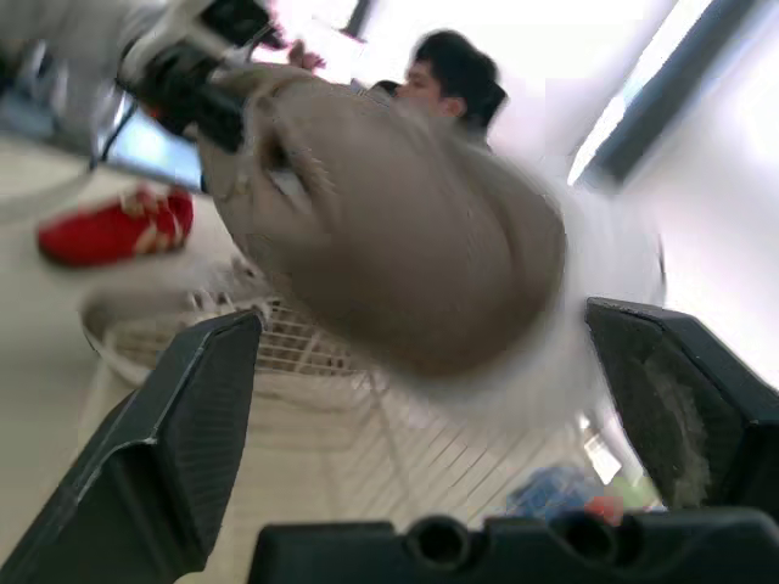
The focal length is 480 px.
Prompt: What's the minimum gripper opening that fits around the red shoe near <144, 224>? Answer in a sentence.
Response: The width across the red shoe near <144, 224> works out to 6.1 cm.

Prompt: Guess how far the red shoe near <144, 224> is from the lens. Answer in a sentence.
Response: From the lens, the red shoe near <144, 224> is about 51.2 cm away.

